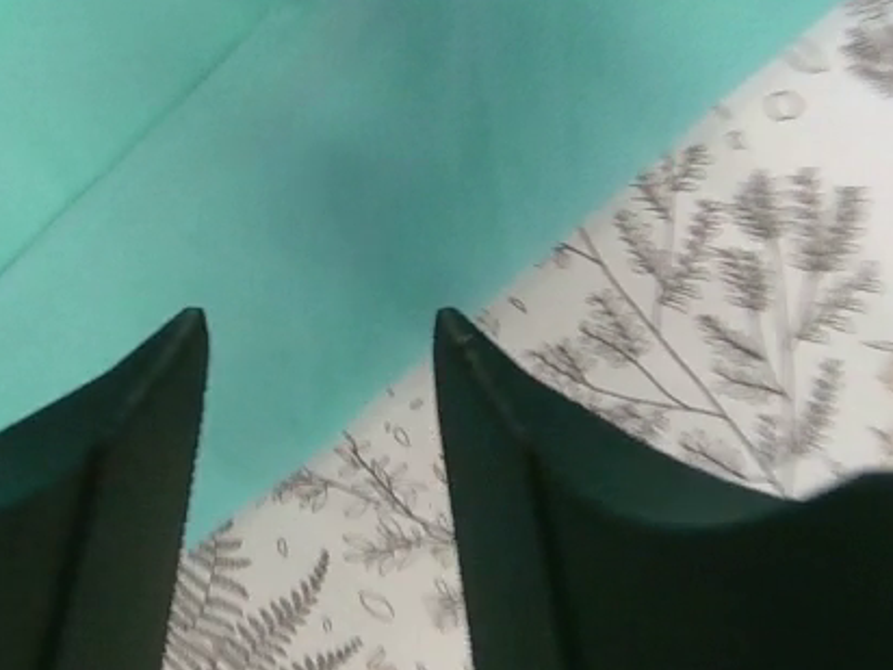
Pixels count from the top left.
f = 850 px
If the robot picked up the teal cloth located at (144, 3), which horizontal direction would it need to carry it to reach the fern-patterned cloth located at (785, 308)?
right

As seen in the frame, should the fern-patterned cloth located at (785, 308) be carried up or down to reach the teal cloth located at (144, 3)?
up

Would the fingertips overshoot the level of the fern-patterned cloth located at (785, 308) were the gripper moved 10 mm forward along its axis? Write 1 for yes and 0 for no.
0

